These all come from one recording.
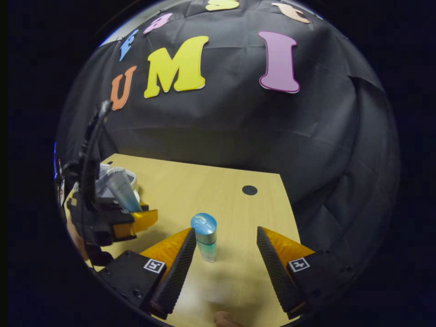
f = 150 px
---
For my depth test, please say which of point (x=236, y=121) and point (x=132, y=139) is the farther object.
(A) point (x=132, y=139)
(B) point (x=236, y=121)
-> A
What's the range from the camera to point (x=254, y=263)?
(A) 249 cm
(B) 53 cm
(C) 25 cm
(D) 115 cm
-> C
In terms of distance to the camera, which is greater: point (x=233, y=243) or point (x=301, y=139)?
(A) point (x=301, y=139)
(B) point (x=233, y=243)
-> A
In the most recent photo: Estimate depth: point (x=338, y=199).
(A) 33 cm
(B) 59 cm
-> B
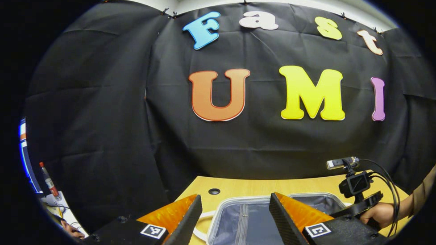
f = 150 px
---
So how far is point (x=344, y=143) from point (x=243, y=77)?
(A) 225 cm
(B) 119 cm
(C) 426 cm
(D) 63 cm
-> D
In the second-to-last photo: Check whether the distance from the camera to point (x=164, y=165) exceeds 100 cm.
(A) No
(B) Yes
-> A
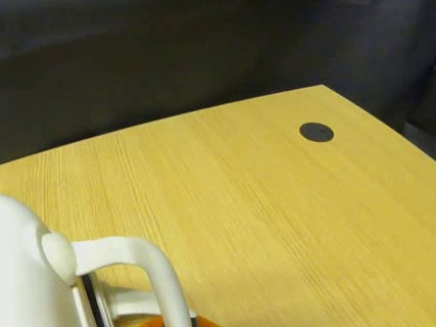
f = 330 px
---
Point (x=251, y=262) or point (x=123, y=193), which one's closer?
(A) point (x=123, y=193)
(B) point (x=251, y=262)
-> B
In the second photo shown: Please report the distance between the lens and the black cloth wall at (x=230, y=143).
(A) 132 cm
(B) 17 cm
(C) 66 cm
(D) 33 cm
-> C
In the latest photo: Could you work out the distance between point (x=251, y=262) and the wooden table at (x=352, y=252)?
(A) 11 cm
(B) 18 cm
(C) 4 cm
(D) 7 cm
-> A
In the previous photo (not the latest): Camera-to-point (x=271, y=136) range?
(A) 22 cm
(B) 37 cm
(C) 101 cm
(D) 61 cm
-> D
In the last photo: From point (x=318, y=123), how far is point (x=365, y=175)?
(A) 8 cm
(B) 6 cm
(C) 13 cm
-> C
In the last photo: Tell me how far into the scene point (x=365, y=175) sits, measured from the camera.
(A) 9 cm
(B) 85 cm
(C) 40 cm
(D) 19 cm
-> C
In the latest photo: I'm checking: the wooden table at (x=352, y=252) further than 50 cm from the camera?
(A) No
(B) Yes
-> A
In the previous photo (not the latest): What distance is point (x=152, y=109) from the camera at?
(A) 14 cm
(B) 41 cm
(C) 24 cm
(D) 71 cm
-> D
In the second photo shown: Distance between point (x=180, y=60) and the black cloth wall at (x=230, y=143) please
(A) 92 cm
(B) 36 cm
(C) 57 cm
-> C
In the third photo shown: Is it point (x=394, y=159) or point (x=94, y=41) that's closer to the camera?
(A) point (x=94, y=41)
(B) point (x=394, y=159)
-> A
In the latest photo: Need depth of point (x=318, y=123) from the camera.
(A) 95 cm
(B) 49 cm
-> B
